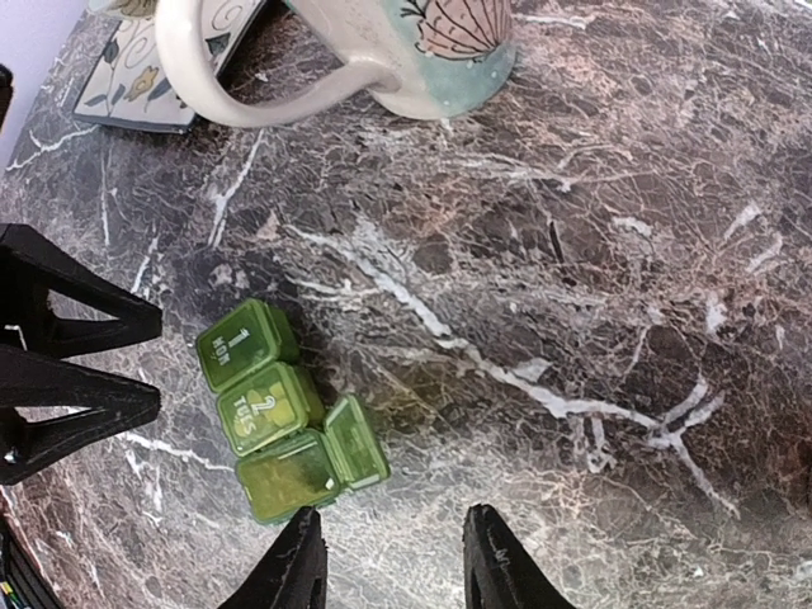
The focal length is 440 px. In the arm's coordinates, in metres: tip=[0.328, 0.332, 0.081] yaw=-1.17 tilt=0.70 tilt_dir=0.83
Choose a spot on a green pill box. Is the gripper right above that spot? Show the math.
Green pill box: pixel (255, 336)
Going straight down, the gripper lands at: (457, 471)
Gap right in the image ≈ -0.075 m
Gap up in the image ≈ 0.053 m
Image right, in the arm's axes = (cos(yaw), sin(yaw)) = (cos(-1.17), sin(-1.17)) = (0.390, -0.921)
Image up, in the arm's axes = (-sin(yaw), cos(yaw)) = (0.921, 0.390)
Move = gap right × image right + gap up × image up = -0.075 × (0.390, -0.921) + 0.053 × (0.921, 0.390) = (0.020, 0.090) m
Goal = tip + move = (0.328, 0.332) + (0.020, 0.090) = (0.348, 0.422) m
Length of the move = √(0.020² + 0.090²) = 0.092 m
Lined up (within 0.02 m)? 0.092 ≥ 0.02, so no
